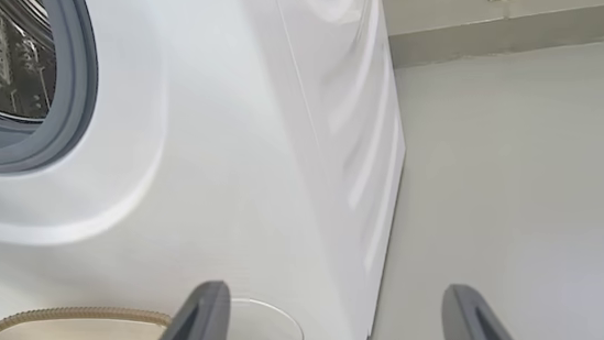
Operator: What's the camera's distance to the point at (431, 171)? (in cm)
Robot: roughly 83.0cm
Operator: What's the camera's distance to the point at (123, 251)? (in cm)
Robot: roughly 52.2cm
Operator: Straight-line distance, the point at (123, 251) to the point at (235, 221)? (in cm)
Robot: roughly 13.4cm
